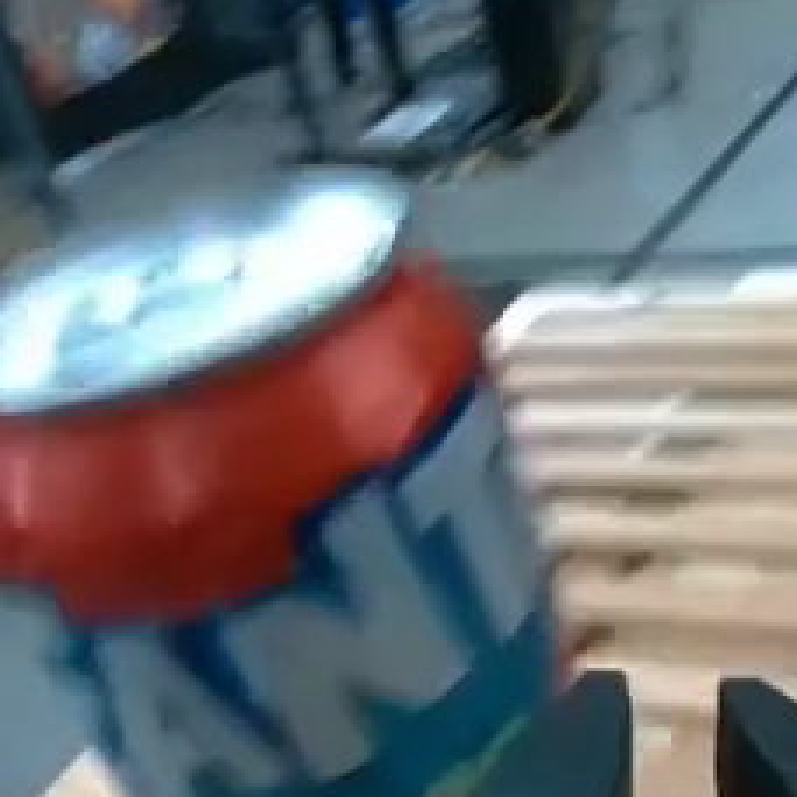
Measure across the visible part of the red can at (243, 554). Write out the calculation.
Real size ≈ 5.8 cm
Opposite edges: (65, 662), (497, 403)
Size in the image = √((497 − 65)² + (662 − 403)²) = 504 px
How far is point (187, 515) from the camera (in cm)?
11.6
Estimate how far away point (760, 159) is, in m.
3.523
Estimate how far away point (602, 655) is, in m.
0.247
